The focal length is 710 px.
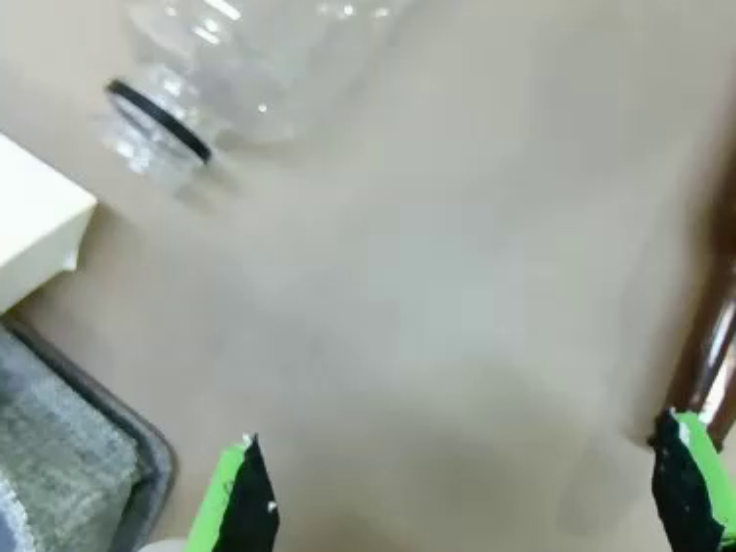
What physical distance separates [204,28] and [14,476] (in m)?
0.179

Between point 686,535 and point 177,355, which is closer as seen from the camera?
point 686,535

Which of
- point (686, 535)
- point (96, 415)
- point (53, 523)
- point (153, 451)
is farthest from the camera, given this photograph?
point (153, 451)

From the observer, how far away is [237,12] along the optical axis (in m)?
0.262

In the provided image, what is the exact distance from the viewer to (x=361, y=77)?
0.260 metres

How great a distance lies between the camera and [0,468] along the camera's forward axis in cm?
14.9

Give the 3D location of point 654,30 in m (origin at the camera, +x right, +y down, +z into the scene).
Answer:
(0.117, -0.102, 0.267)

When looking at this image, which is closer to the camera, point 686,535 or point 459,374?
point 686,535

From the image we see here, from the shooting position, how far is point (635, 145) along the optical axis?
10.28 inches

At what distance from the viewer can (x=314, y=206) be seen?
255 mm

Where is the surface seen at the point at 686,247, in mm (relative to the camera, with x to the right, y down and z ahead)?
(123, -11, 258)

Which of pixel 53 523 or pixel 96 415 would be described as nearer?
pixel 53 523

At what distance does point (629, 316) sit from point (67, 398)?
19.9 cm

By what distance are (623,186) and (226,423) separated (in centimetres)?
17.1

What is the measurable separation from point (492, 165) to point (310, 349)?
0.308ft

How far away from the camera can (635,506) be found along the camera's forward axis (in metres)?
0.247

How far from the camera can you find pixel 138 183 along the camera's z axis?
25.4 cm

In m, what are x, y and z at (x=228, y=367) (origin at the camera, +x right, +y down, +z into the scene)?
(-0.050, 0.032, 0.248)

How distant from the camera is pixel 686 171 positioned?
26.1 centimetres

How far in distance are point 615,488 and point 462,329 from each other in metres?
0.084

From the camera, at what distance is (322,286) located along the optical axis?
9.93 inches

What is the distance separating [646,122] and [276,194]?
146 mm

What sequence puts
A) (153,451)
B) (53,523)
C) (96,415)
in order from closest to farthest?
(53,523), (96,415), (153,451)
